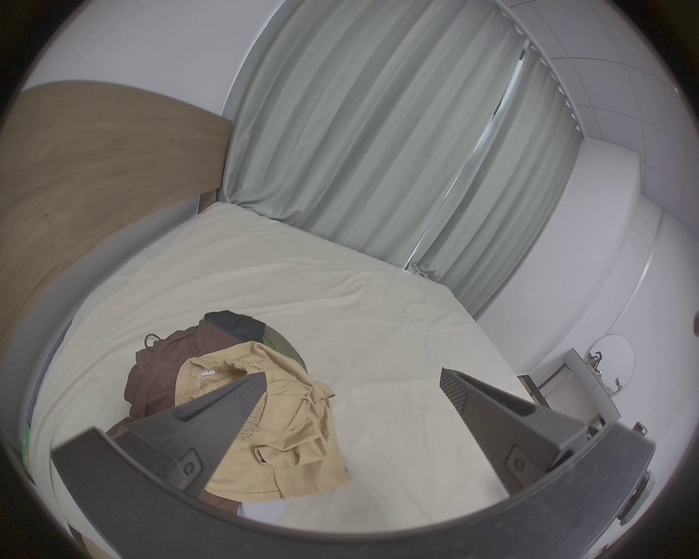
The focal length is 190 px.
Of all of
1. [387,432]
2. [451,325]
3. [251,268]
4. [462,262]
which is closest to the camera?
[387,432]

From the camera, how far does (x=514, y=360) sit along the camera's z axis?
1538 mm

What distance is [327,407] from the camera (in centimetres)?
35.0

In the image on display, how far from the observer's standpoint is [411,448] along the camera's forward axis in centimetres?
35.2

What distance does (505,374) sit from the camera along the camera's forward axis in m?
0.83

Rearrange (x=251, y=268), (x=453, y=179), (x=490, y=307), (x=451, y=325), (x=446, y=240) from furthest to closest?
1. (x=490, y=307)
2. (x=446, y=240)
3. (x=453, y=179)
4. (x=451, y=325)
5. (x=251, y=268)

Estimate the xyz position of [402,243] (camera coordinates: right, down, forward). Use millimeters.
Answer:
(401, -276, 1393)

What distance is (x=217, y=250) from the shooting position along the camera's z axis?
612mm

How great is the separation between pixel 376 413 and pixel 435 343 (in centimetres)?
50.1

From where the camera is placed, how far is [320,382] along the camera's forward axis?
386 millimetres

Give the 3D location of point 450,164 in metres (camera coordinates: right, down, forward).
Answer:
(0.698, -0.796, 1.081)

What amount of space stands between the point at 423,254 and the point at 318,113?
4.104 ft

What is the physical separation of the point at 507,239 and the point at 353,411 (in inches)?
78.52

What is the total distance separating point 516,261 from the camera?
160.6 centimetres

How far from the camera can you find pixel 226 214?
0.86 m

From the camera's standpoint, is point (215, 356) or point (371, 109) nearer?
point (215, 356)

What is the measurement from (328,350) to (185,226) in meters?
0.78

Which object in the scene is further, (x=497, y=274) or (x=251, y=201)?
(x=497, y=274)

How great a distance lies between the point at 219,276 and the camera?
521 mm

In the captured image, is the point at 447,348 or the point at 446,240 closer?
the point at 447,348

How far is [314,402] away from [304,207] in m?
1.06

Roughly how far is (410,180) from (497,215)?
0.93m

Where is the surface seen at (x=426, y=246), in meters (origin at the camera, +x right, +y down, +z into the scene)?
(0.620, -0.272, 1.440)
